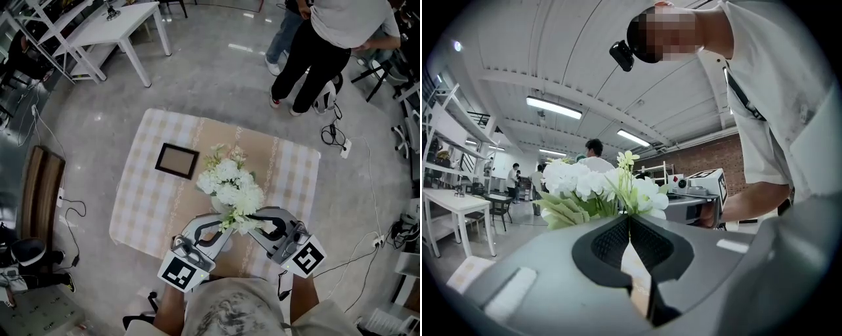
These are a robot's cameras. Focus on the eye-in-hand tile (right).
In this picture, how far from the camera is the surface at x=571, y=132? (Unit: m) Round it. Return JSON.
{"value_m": 3.2}
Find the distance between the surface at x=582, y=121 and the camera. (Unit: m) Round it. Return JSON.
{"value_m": 2.7}
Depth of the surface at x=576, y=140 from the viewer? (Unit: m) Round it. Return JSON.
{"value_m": 3.7}
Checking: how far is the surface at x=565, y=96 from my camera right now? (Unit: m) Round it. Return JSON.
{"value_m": 1.5}
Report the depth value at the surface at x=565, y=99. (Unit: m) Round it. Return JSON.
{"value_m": 1.8}
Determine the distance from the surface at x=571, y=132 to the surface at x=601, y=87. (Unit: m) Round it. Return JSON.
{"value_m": 2.2}
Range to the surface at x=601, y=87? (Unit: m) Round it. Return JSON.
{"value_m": 1.6}
